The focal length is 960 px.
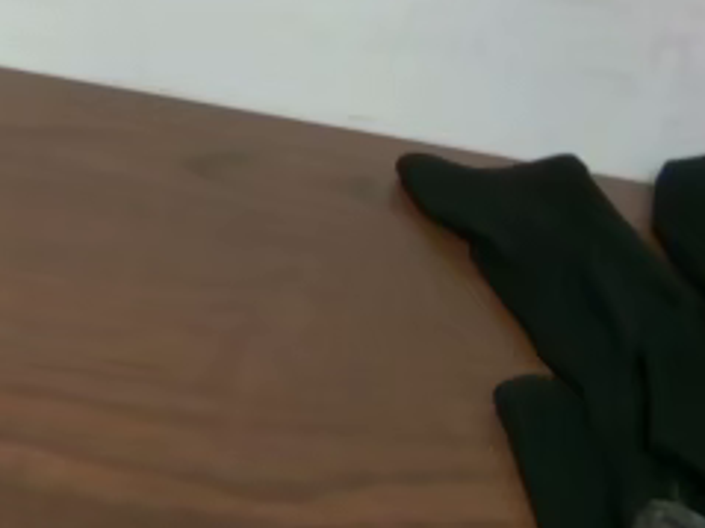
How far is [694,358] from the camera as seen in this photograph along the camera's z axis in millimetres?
462

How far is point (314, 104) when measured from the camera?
1.988 ft

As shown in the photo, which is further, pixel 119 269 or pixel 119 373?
pixel 119 269

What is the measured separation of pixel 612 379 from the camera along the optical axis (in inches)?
17.24

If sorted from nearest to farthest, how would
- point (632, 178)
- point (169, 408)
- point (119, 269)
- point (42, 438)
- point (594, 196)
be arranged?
point (42, 438), point (169, 408), point (119, 269), point (594, 196), point (632, 178)

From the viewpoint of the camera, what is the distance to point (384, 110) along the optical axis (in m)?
0.613

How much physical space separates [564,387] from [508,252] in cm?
8.9

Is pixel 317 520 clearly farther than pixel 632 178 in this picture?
No

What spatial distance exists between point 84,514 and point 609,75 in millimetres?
435

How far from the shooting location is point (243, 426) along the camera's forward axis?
0.363 metres

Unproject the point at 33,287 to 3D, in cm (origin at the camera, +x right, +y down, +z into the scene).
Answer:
(-13.7, 1.1, 39.7)

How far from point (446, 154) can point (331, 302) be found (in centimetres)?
20.1

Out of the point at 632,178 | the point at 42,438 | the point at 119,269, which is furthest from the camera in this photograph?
the point at 632,178

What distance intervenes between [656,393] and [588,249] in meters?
0.097

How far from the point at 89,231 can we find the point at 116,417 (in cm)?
12.7

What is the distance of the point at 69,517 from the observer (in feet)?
0.992

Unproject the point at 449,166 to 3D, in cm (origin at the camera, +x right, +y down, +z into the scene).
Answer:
(5.0, -5.4, 55.1)

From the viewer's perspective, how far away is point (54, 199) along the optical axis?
0.459 metres

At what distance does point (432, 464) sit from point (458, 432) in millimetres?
25

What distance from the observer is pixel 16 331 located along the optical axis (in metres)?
0.370

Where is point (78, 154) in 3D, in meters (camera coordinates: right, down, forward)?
(-0.149, -0.059, 0.503)

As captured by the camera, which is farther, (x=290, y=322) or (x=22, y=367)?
(x=290, y=322)

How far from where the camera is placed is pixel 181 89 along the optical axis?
592 mm
